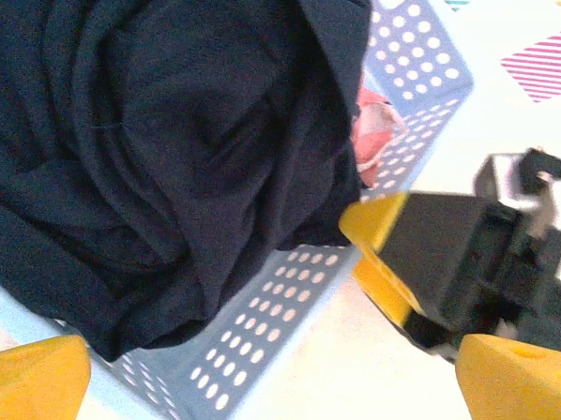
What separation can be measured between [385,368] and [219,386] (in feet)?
0.595

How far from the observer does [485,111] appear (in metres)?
0.438

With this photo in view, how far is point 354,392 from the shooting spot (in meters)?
0.313

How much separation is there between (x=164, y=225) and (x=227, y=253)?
0.031 m

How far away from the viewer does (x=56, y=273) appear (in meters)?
0.156

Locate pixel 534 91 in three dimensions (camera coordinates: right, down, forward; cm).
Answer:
(32.4, -15.2, 47.8)

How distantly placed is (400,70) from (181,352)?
28.0cm

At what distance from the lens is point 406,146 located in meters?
0.294

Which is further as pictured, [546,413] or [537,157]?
[537,157]

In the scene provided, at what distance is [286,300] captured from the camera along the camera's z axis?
0.234 metres

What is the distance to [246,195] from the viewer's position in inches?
6.10

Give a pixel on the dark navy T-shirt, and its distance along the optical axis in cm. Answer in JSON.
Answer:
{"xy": [143, 130], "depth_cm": 13.9}

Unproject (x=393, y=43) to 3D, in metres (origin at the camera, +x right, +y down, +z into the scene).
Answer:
(0.092, -0.135, 0.302)

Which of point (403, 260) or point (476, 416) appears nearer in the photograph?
point (476, 416)

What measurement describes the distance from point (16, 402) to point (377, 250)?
145 mm

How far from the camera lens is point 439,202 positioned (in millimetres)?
176

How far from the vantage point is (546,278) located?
0.160 m

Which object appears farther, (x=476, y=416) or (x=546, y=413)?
(x=476, y=416)
